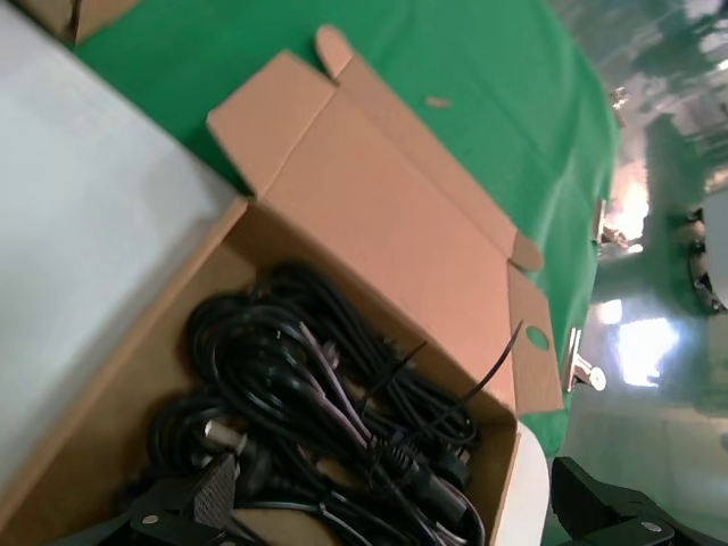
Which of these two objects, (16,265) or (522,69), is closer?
(16,265)

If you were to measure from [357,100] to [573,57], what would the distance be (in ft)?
1.537

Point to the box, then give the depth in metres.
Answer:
(375, 216), 0.312 metres

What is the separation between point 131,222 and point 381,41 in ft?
0.962

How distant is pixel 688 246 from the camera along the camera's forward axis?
10.392 ft

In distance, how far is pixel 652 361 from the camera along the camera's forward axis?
8.263ft

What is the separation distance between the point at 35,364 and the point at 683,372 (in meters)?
3.342

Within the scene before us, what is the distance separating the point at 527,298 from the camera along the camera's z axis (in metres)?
0.419

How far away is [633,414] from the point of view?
2.271 metres

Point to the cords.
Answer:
[330,399]

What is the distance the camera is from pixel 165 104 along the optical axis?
10.88 inches

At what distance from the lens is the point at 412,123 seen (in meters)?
0.409

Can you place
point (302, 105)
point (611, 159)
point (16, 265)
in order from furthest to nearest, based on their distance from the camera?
point (611, 159) > point (302, 105) > point (16, 265)

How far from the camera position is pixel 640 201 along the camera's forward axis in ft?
9.382

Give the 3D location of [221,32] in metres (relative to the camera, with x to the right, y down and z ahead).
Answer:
(-0.103, -0.172, 0.313)

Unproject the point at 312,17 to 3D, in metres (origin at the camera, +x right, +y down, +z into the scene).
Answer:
(-0.045, -0.215, 0.368)

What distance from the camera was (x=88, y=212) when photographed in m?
0.231

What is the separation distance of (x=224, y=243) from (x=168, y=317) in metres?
0.055

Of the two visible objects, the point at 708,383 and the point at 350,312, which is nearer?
the point at 350,312
